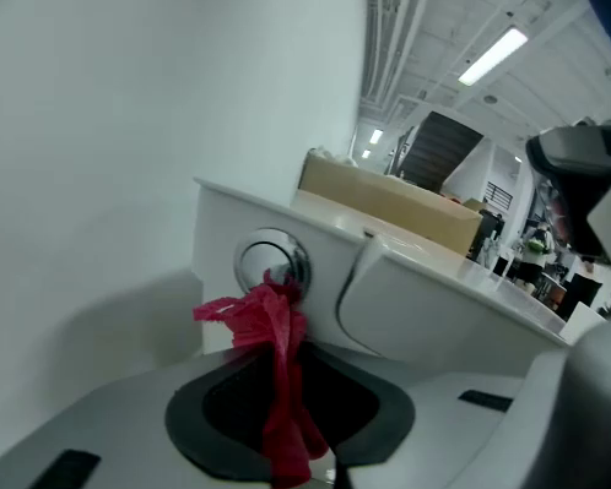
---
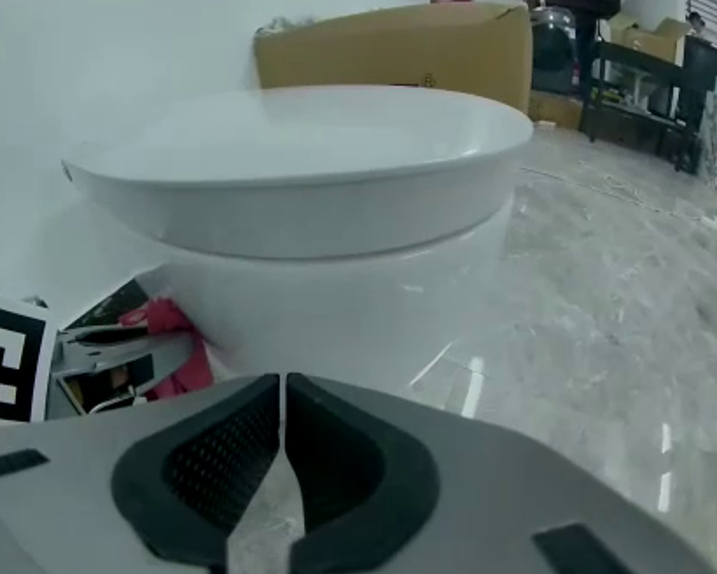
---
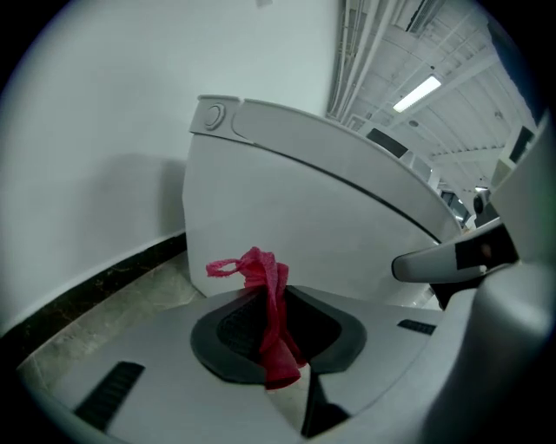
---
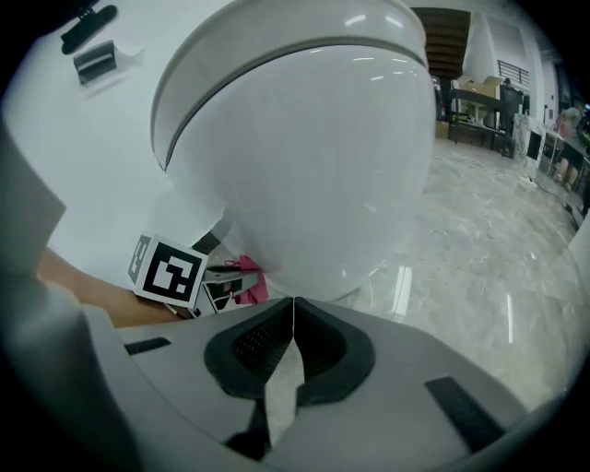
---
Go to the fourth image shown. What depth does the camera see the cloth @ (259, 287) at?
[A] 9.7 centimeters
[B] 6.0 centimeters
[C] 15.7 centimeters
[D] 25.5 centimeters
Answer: D
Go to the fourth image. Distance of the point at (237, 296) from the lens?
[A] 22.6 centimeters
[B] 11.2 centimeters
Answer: A
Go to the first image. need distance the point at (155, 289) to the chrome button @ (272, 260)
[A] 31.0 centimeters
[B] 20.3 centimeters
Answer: B
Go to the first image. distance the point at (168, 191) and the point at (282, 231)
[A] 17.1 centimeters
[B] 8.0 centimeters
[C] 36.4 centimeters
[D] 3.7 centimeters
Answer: A
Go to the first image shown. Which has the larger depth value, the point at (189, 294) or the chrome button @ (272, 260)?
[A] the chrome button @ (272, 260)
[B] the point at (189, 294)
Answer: B
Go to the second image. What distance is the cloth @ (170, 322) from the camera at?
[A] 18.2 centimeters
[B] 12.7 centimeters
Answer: A
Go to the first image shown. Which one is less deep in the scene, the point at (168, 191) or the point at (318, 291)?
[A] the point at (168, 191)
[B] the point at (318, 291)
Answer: B
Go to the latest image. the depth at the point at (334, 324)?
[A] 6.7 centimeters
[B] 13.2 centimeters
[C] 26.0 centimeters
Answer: A
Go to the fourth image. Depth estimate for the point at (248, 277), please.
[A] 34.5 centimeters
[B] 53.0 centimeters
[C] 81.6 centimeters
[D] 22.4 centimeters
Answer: D
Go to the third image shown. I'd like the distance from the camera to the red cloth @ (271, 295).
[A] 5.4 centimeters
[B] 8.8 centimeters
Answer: B
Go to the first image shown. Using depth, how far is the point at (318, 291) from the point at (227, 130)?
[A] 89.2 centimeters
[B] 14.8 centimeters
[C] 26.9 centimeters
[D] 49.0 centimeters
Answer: C
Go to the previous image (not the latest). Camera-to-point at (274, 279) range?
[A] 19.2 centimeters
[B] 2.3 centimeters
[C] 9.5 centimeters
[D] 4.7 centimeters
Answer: C
